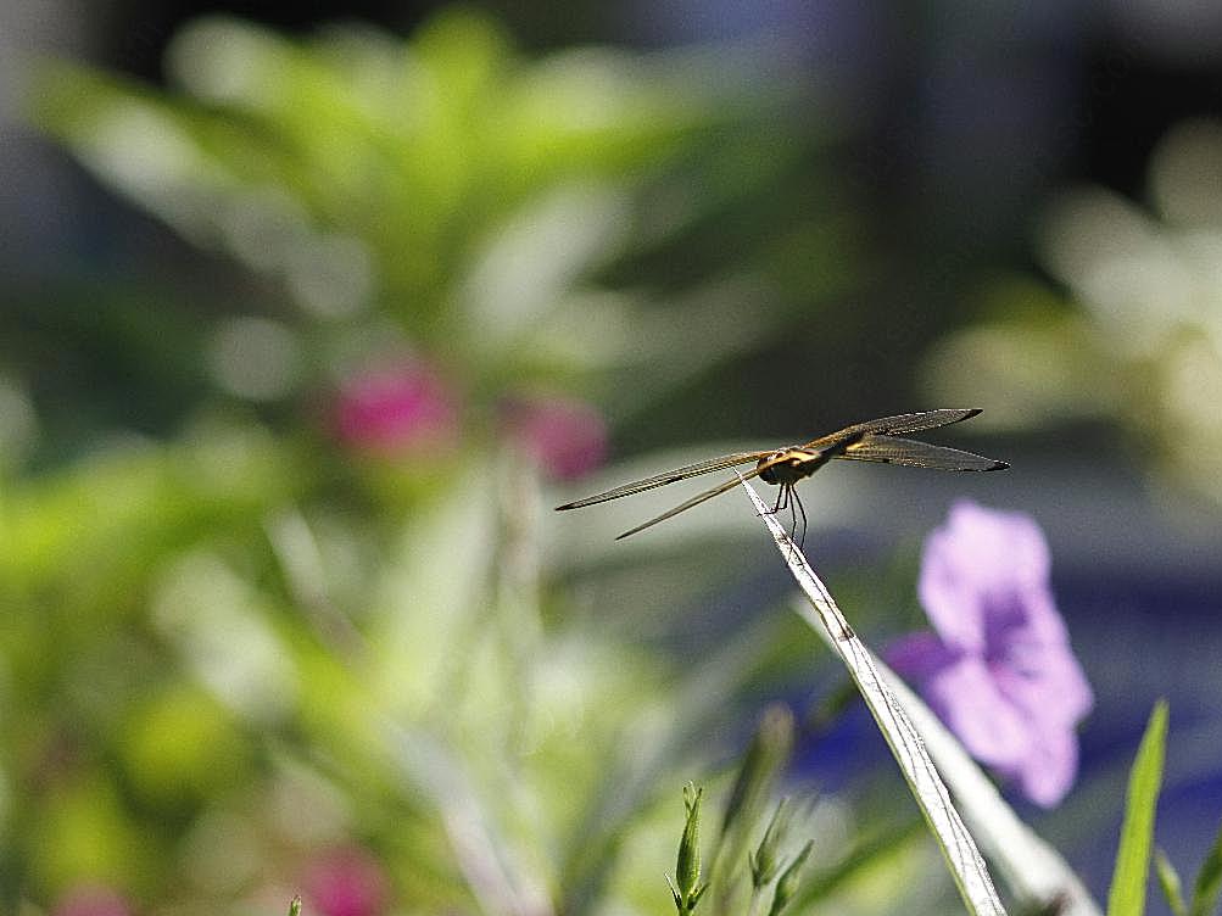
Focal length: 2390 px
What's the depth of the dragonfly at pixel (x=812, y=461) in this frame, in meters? 0.362m
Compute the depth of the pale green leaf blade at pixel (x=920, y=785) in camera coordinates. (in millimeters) 334mm
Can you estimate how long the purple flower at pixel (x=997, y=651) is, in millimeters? 54mm
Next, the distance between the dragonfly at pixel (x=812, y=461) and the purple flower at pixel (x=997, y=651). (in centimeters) 7.9cm
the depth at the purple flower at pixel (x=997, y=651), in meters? 0.425m
